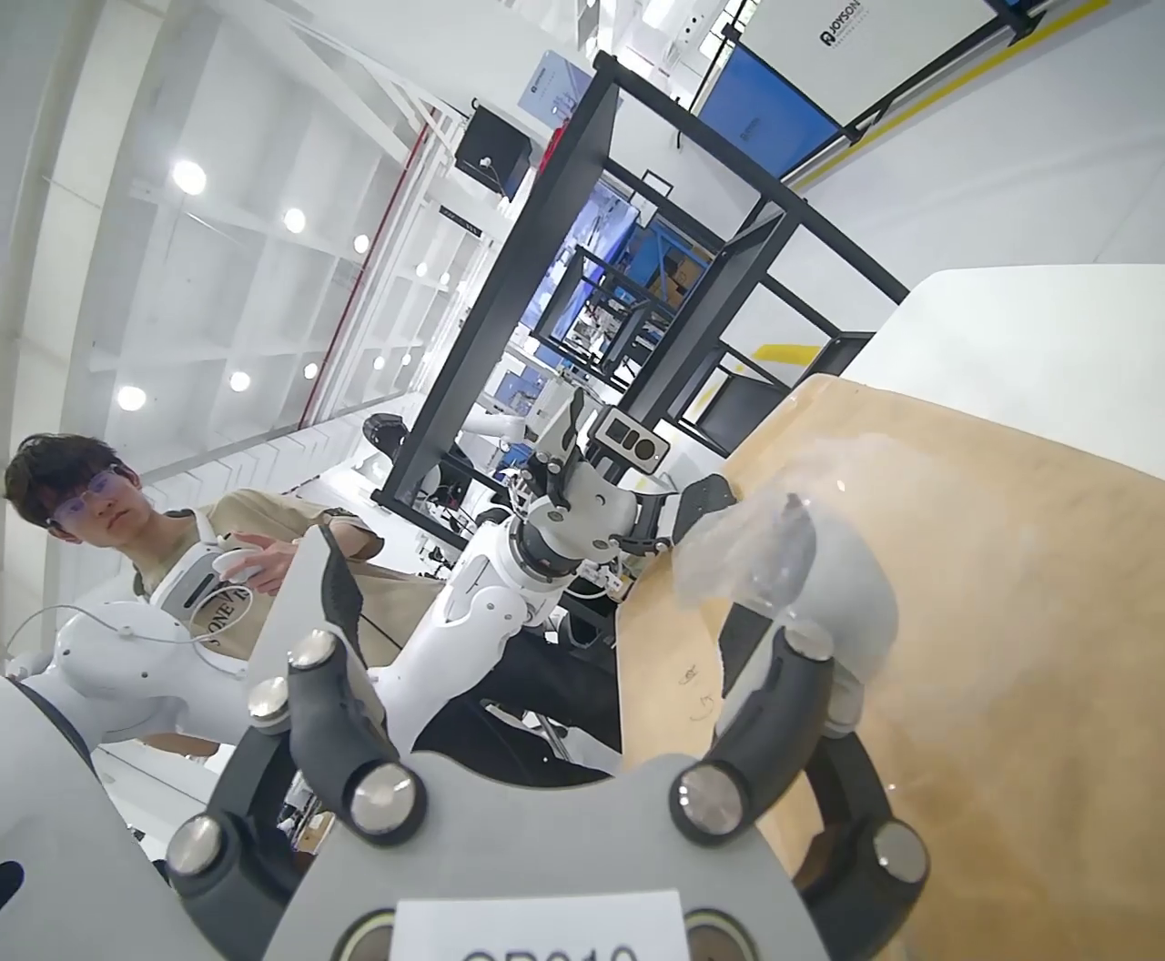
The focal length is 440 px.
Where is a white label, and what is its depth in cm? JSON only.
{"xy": [604, 925], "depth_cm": 5.2}
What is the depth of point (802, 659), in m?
0.073
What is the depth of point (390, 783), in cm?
6.1
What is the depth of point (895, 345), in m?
0.489
